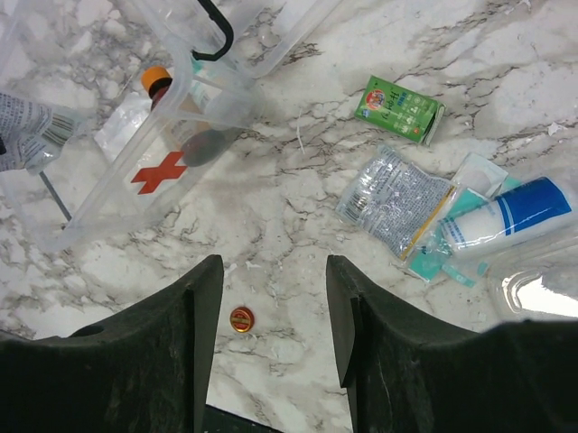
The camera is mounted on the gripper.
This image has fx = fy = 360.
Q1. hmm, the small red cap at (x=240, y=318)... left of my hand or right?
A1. Going by the photo, left.

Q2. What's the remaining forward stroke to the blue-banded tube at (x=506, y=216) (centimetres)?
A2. That'd be 6.6 centimetres.

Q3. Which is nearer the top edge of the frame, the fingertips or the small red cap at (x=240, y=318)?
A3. The fingertips are nearer the top of the frame than the small red cap at (x=240, y=318).

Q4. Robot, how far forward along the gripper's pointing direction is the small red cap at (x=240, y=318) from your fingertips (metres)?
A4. Close to 0.073 metres.

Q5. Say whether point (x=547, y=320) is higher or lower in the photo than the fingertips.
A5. In the photo, point (x=547, y=320) appears lower than the fingertips.

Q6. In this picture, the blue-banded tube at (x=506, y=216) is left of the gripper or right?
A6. Right, that's it.

